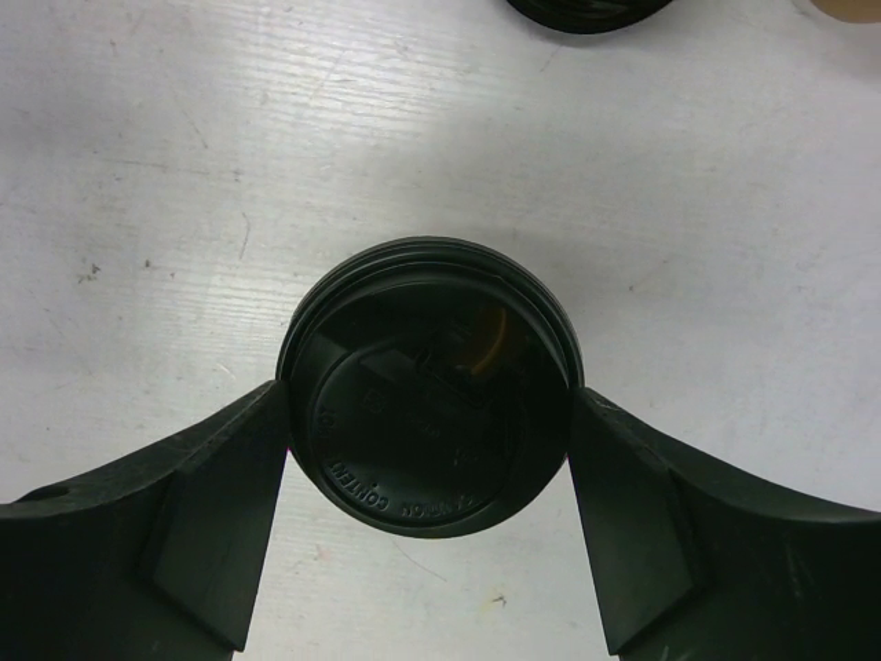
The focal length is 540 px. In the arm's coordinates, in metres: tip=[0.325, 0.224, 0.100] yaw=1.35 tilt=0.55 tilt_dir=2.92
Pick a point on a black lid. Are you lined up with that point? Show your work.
Black lid: at (430, 361)
Going straight down, the gripper lands at: (426, 396)
Error right in the image: about 0.001 m
Error up in the image: about 0.013 m
Image right, in the arm's axes = (cos(yaw), sin(yaw)) = (cos(1.35), sin(1.35)) = (0.219, 0.976)
Image up, in the arm's axes = (-sin(yaw), cos(yaw)) = (-0.976, 0.219)
Move = error right * image right + error up * image up = 0.001 * (0.219, 0.976) + 0.013 * (-0.976, 0.219) = (-0.012, 0.004) m
Goal = tip + move = (0.325, 0.224) + (-0.012, 0.004) = (0.313, 0.228) m
Length of the move = sqrt((-0.012)^2 + 0.004^2) = 0.013 m
Lined up (within 0.02 m)? 0.013 < 0.02, so yes
